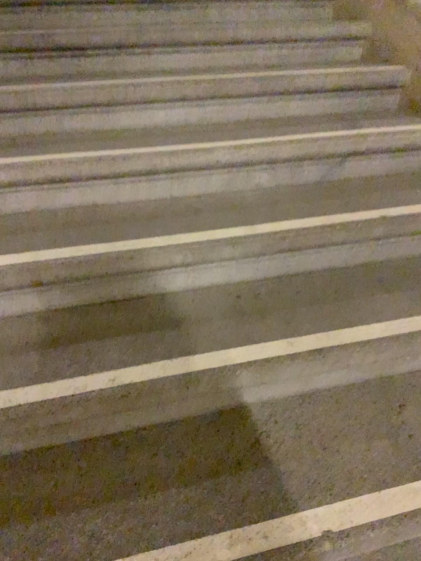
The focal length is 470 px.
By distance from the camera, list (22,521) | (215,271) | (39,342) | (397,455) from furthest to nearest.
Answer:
(215,271)
(39,342)
(397,455)
(22,521)

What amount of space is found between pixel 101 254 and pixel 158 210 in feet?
0.90

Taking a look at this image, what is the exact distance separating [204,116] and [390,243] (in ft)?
2.46

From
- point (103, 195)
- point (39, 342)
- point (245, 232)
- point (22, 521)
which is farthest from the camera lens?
point (103, 195)

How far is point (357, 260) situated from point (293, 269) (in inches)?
7.6

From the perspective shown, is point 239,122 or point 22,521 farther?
point 239,122

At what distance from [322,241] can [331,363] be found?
36cm

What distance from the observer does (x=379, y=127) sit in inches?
62.8

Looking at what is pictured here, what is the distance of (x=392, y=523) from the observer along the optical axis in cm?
93

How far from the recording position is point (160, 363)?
1000 millimetres

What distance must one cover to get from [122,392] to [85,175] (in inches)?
28.2

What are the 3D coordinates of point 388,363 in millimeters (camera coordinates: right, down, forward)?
(433, 217, 1131)

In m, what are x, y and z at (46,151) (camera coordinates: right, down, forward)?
(-0.49, -0.37, 1.41)

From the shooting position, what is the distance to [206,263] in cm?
127

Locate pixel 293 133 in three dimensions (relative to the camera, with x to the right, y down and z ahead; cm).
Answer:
(28, -47, 157)

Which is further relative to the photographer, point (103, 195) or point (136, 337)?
point (103, 195)

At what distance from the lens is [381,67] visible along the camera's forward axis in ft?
5.83

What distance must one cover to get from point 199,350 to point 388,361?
0.46 metres

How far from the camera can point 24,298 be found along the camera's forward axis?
116 centimetres

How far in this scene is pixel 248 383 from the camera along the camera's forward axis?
1.03 m

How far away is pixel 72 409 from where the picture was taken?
3.12 ft

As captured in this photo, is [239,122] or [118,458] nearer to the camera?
[118,458]

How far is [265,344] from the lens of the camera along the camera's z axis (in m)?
1.04
